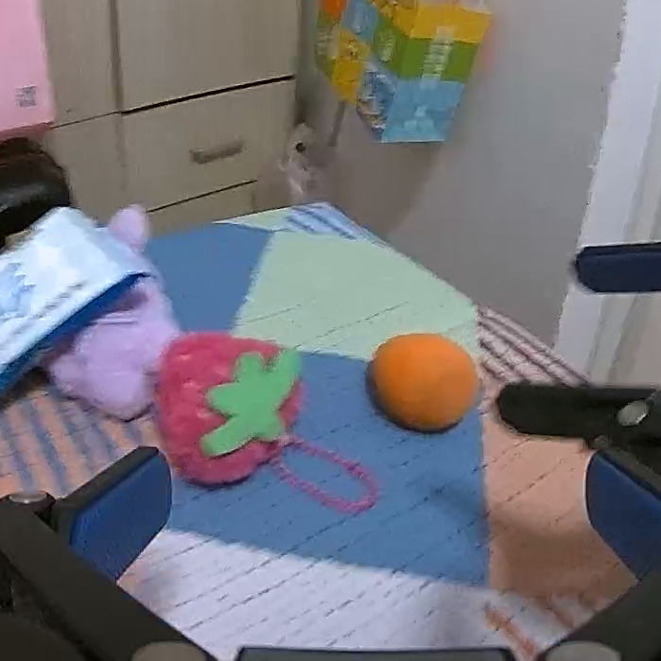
**Question:** Could you check if the orange ball is to the left or right of the purple plush in this image?
**Answer:** Right.

**Question:** Does the orange ball span less than 0.02 meters in width?
**Answer:** No.

